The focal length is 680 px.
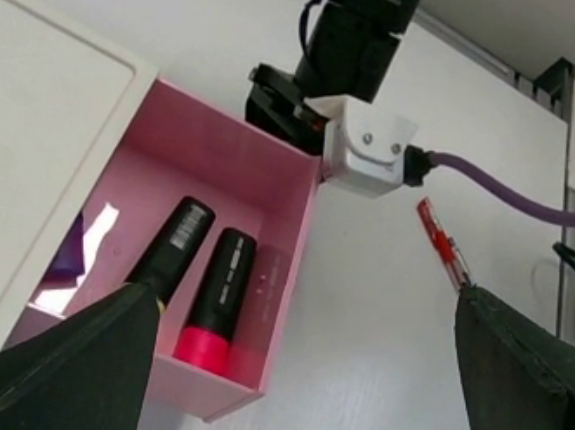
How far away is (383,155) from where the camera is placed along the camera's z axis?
37.8 centimetres

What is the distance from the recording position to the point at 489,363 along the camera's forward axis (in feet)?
0.386

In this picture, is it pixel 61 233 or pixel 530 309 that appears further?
pixel 530 309

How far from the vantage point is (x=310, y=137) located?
425 mm

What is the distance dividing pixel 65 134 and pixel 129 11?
11.74 inches

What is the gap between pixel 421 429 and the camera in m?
0.530

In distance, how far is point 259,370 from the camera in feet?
1.085

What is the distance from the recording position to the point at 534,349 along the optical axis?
101mm

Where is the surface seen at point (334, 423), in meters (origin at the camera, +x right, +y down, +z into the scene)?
(0.035, 0.154, 0.500)

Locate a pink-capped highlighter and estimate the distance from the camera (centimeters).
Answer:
[209, 307], 39.1 centimeters

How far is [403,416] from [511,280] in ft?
0.656

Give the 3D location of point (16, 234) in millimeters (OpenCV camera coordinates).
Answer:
(-117, 9, 301)

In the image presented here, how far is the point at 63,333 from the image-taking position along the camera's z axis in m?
0.114

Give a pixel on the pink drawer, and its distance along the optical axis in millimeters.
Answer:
(289,234), 386 millimeters

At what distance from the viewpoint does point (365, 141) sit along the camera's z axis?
37.7 cm

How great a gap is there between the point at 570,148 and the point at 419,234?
0.286 metres

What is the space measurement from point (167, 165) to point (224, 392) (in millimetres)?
164

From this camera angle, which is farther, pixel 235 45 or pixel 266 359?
pixel 235 45

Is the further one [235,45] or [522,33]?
[522,33]
